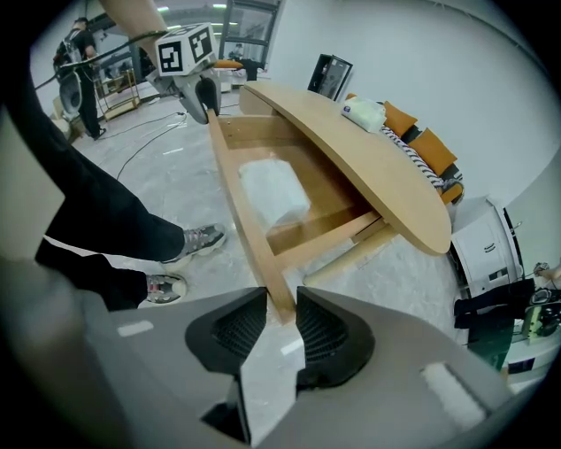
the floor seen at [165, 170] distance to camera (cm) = 62.5
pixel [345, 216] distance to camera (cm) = 25.6
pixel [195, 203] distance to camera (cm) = 57.3
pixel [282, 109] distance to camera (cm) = 25.2
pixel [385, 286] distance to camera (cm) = 57.9
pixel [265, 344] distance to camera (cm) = 37.7
